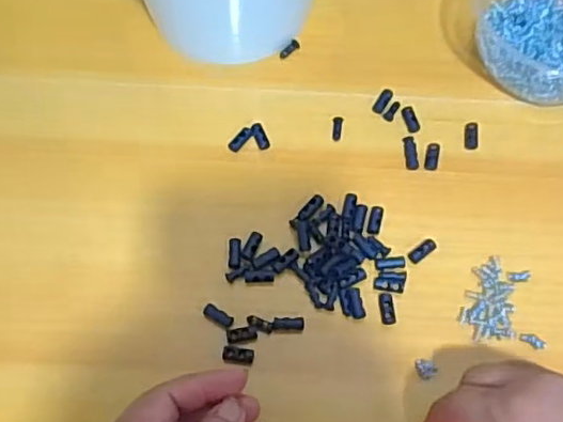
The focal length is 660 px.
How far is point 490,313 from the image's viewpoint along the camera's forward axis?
1.307 feet

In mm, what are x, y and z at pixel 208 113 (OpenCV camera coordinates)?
(-51, -67, 465)

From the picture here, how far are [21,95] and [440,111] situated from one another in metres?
0.297

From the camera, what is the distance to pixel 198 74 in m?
0.484

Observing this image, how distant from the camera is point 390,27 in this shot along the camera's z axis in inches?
19.76

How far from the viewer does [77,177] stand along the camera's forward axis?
1.457ft

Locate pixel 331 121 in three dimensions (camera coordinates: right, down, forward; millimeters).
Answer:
(35, -61, 461)

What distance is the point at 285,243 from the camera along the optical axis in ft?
1.360

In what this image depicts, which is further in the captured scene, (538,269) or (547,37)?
(547,37)

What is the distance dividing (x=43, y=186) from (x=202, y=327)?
0.489 ft

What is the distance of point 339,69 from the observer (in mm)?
481

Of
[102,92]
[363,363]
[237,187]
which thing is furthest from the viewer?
[102,92]

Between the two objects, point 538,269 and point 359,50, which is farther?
point 359,50

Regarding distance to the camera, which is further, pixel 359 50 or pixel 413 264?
pixel 359 50

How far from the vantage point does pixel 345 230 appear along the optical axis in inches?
16.60

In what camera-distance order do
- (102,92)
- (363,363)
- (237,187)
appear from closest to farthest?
(363,363) → (237,187) → (102,92)

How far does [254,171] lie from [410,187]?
0.344 ft

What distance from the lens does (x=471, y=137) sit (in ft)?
1.501

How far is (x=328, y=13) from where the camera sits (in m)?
0.499

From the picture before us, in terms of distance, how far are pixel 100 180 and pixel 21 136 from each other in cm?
6.7

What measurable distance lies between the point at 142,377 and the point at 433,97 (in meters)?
0.275

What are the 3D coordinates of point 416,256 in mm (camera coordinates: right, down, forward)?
(85, 30, 414)

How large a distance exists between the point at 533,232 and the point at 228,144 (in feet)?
0.694
